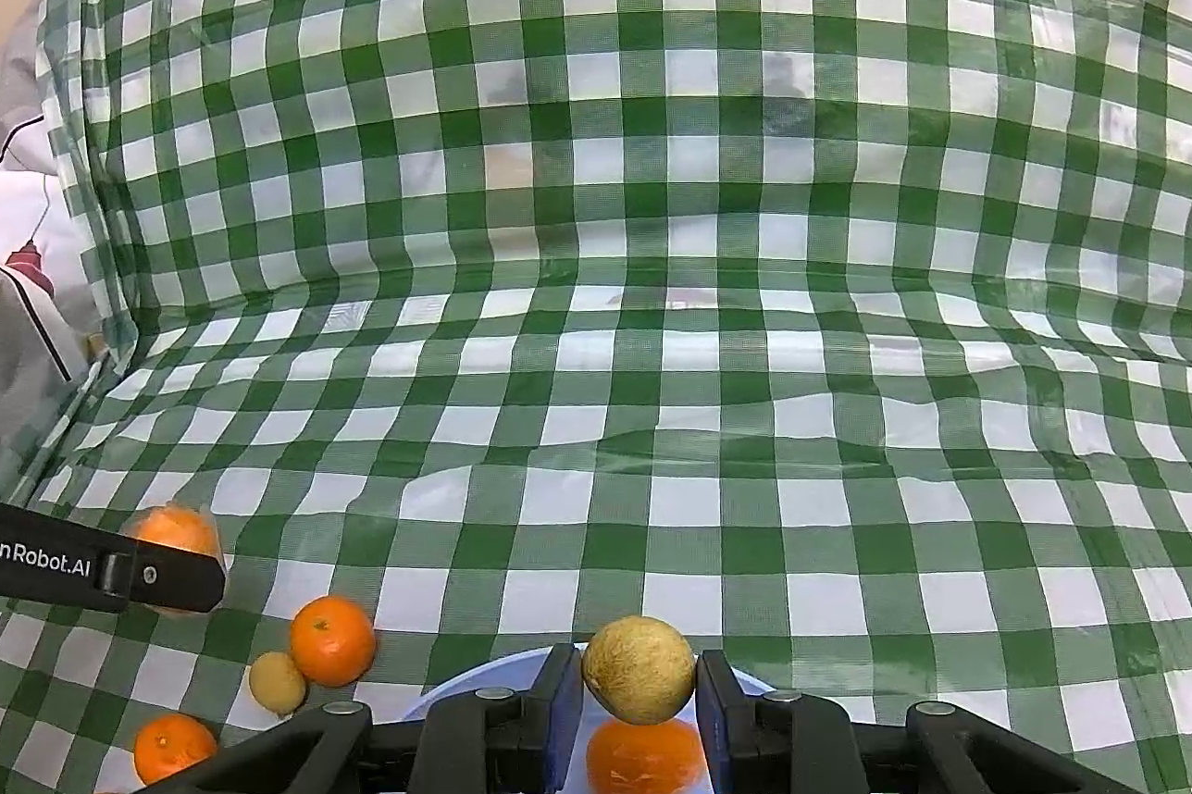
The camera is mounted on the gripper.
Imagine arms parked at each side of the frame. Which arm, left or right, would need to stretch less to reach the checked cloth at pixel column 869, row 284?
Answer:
Right
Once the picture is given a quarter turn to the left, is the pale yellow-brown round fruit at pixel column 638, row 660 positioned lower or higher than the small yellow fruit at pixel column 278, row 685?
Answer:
Higher
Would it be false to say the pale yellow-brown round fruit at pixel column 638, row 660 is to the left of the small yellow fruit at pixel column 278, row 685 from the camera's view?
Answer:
Yes
